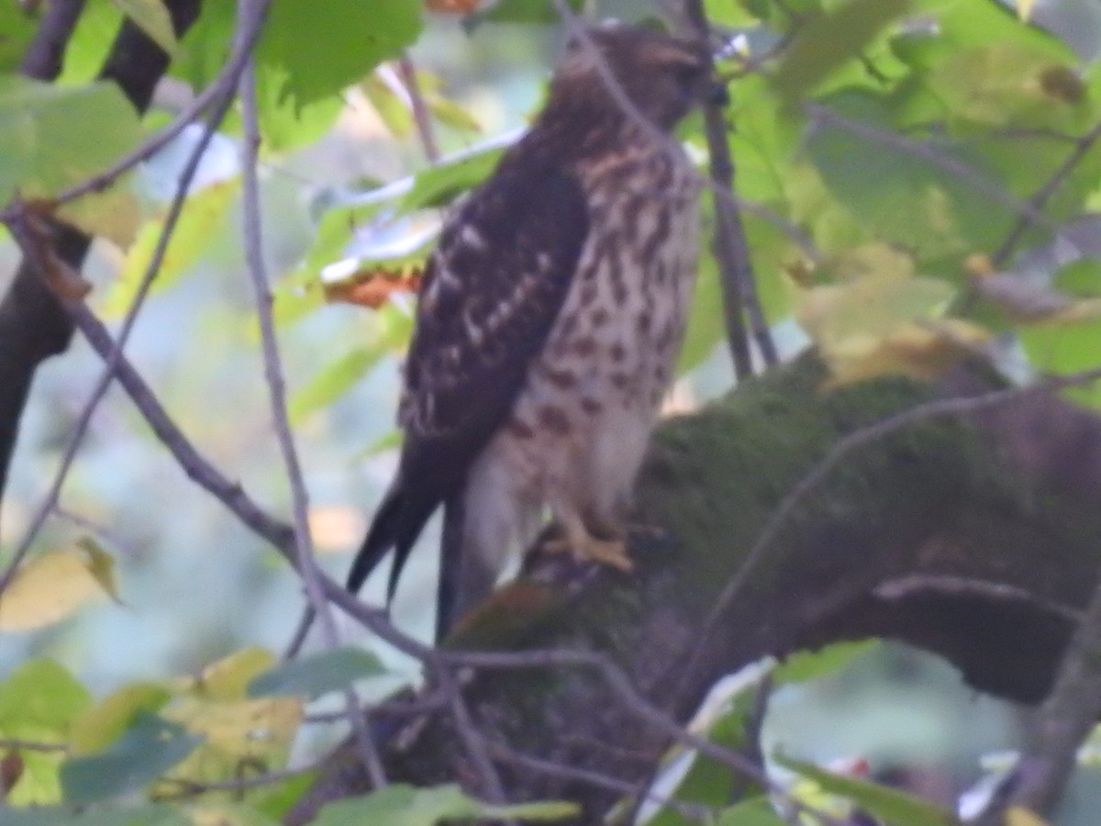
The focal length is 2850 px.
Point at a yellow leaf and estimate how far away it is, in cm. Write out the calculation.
Position in the image: (906, 351)
Endpoints: (831, 367), (987, 334)
Size in pixels = sqrt((987 - 831)**2 + (367 - 334)**2) = 159 px
True size ~ 8.3 cm
Distance from the camera = focal length * true size / size in pixels = 2850 * 8.3 / 159 = 148.8 cm
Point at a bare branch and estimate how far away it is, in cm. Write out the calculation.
Position in the image: (276, 396)
Endpoints: (238, 5), (375, 787)
Size in pixels = sqrt((375 - 238)**2 + (787 - 5)**2) = 794 px
True size ~ 45.3 cm
Distance from the camera = focal length * true size / size in pixels = 2850 * 45.3 / 794 = 162.6 cm
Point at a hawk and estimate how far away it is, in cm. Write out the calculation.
Position in the image: (550, 325)
Endpoints: (440, 633), (651, 34)
Size in pixels = sqrt((651 - 440)**2 + (633 - 34)**2) = 635 px
True size ~ 51.4 cm
Distance from the camera = focal length * true size / size in pixels = 2850 * 51.4 / 635 = 230.7 cm
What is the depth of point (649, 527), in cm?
201.0
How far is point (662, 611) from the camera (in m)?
1.90
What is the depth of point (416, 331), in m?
2.31
